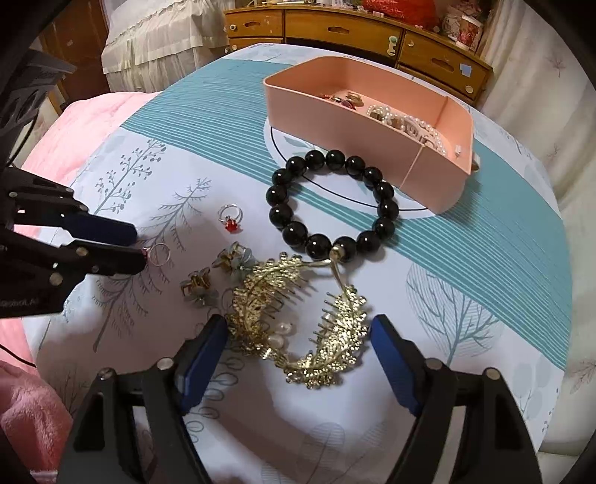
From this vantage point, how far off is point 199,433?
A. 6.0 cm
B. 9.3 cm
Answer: B. 9.3 cm
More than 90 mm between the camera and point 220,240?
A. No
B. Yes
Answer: B. Yes
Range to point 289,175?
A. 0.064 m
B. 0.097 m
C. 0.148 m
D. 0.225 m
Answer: C. 0.148 m
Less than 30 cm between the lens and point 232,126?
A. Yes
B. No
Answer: A. Yes
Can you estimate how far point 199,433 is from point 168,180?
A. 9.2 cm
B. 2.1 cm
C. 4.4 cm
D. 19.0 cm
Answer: D. 19.0 cm
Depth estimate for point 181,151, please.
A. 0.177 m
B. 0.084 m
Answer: A. 0.177 m
